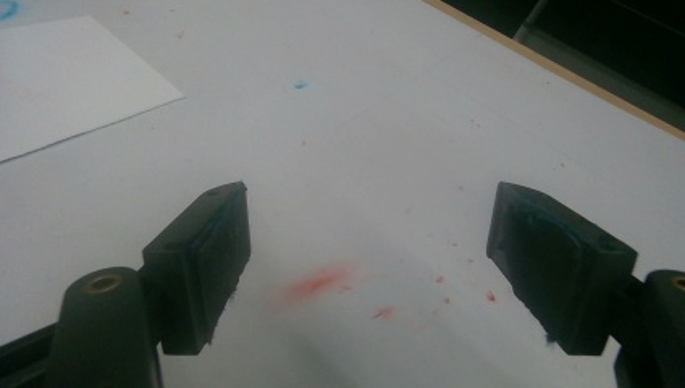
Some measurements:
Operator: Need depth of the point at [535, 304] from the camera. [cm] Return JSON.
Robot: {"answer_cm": 8.1}
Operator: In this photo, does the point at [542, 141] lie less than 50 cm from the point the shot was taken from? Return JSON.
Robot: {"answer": true}
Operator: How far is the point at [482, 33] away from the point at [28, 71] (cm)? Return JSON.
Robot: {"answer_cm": 41.9}
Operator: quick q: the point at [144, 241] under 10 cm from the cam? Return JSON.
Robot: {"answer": false}
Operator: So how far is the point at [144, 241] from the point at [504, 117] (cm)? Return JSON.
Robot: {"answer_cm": 27.7}
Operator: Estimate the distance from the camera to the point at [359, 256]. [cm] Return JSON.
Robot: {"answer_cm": 17.0}
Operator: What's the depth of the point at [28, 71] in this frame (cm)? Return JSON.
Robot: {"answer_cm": 19.2}
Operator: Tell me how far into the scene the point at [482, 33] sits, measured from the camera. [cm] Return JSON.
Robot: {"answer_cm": 41.0}
